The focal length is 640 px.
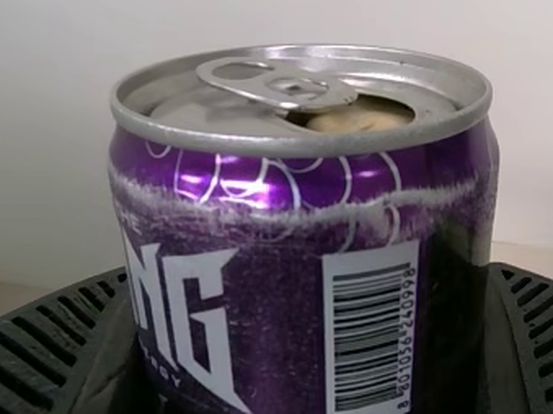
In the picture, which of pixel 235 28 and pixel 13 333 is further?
pixel 235 28

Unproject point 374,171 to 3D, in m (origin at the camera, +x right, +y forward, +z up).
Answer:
(0.012, 0.075, 0.004)

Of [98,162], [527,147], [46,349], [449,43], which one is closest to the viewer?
[46,349]

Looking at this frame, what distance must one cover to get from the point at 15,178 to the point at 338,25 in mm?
276

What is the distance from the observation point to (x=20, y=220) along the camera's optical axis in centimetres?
52.6

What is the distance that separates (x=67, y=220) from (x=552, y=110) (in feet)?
1.191

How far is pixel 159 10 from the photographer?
34.7cm

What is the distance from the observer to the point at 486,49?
0.323 meters

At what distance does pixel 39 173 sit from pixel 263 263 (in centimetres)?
42.8

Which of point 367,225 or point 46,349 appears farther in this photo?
point 46,349

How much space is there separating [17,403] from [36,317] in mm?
20

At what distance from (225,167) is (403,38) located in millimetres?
275

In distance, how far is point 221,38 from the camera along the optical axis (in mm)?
353

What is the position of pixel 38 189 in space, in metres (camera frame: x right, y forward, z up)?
(-0.171, 0.489, 0.012)

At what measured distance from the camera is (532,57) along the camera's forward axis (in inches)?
12.59

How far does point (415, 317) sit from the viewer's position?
85 millimetres

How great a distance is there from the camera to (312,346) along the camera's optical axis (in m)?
0.083

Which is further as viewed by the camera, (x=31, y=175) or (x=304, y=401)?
(x=31, y=175)

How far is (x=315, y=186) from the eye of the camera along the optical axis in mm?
75

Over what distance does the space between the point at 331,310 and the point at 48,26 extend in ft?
1.108

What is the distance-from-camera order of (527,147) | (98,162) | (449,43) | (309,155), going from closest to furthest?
(309,155)
(449,43)
(527,147)
(98,162)

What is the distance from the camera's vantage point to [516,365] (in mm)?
91

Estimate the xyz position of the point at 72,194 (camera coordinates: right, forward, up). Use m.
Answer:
(-0.146, 0.486, 0.009)
